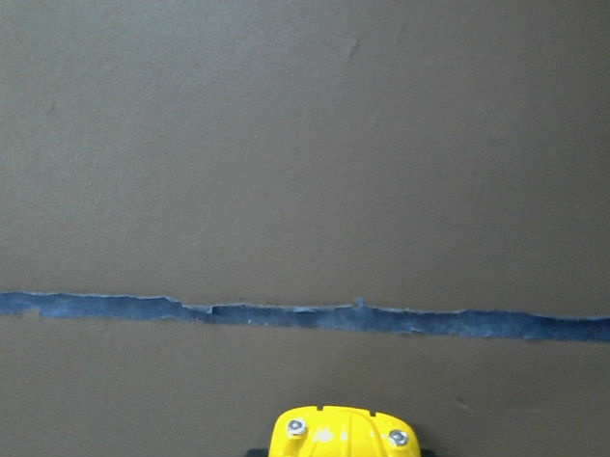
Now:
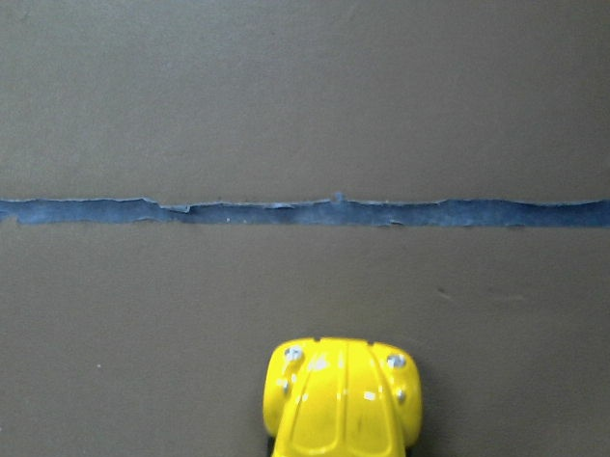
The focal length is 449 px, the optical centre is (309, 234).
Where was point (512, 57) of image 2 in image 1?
[533, 166]
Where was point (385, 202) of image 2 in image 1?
[406, 310]
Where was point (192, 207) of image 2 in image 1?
[214, 308]
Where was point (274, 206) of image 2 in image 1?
[295, 310]
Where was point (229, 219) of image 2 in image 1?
[250, 321]
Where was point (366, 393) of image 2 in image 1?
out of view
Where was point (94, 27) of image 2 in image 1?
[119, 119]
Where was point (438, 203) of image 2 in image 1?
[458, 313]
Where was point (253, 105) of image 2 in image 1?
[276, 206]
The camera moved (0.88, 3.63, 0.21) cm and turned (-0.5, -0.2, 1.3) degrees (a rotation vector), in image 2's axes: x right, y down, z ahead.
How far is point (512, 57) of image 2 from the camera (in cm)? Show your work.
In image 1: (533, 166)
Lens distortion: small
With the camera's turn undone = (533, 166) rotated by (0.5, 0.2, -1.3) degrees = (534, 157)
Shift in y = 157 - 57 = 100 px
Pixels from centre = 157 - 234 = -77 px
Depth = (focal length * move down - pixels from centre * move ahead) / shift = (449 * 3.63 - (-77) * 0.21) / 100 = (1629.87 - (-16.17)) / 100 = 1646.04 / 100 = 16.5 cm
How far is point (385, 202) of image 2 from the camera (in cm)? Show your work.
In image 1: (406, 310)
Lens distortion: small
With the camera's turn undone = (406, 310) rotated by (0.5, 0.2, -1.3) degrees = (409, 304)
Shift in y = 304 - 202 = 102 px
Pixels from centre = 304 - 234 = 70 px
Depth = (focal length * move down - pixels from centre * move ahead) / shift = (449 * 3.63 - 70 * 0.21) / 102 = (1629.87 - 14.7) / 102 = 1615.17 / 102 = 15.8 cm
